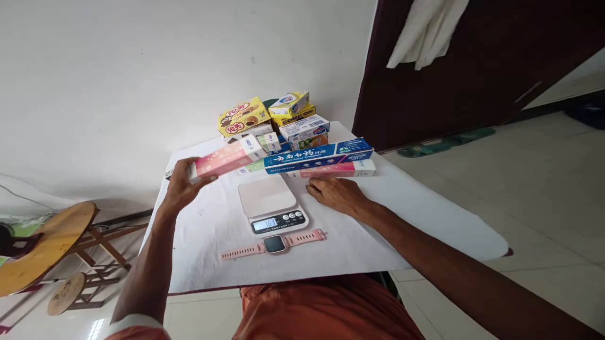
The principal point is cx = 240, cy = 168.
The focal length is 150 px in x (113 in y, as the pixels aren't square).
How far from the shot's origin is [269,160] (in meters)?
0.399

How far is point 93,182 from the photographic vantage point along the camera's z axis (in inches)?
46.85

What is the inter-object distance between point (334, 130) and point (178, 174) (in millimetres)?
518

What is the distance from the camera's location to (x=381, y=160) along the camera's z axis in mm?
375

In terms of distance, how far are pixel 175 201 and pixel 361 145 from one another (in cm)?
41.8

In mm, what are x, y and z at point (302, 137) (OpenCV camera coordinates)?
(149, -100, 366)

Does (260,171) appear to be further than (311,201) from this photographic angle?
Yes

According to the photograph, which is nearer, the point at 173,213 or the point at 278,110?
the point at 173,213

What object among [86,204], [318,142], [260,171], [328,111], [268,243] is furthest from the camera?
[86,204]

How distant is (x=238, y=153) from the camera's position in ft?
0.965

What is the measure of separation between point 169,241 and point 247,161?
0.252 m

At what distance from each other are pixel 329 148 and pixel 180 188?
0.349m

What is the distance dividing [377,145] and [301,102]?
1.026m

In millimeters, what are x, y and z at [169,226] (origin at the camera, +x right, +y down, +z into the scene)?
(-135, 146, 290)

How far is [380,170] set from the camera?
358 millimetres

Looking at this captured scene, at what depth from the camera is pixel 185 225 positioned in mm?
447

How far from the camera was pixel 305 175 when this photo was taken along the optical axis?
1.341ft

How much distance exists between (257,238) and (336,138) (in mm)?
464

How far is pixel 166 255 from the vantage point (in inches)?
11.27

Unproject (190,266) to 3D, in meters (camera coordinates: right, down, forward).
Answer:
(-0.118, 0.305, 0.357)

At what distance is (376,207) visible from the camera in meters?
0.267

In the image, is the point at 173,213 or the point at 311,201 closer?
the point at 173,213

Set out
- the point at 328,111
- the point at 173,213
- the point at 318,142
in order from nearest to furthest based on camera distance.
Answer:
1. the point at 173,213
2. the point at 318,142
3. the point at 328,111
